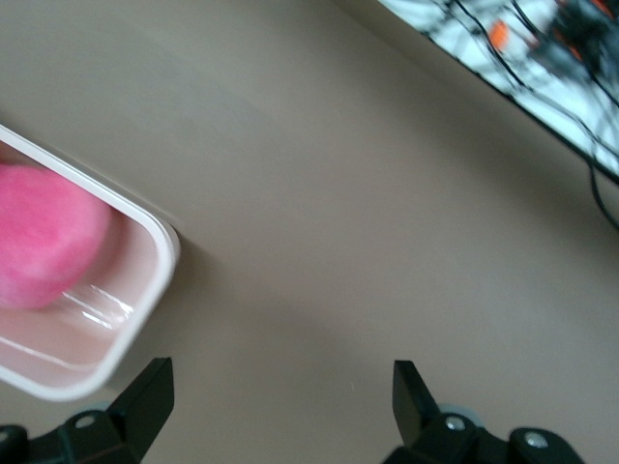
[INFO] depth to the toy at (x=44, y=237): 46 cm
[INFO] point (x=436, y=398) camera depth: 59 cm
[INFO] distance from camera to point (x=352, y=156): 56 cm
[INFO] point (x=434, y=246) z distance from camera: 58 cm
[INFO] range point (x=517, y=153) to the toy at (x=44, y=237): 68 cm
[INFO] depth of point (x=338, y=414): 58 cm
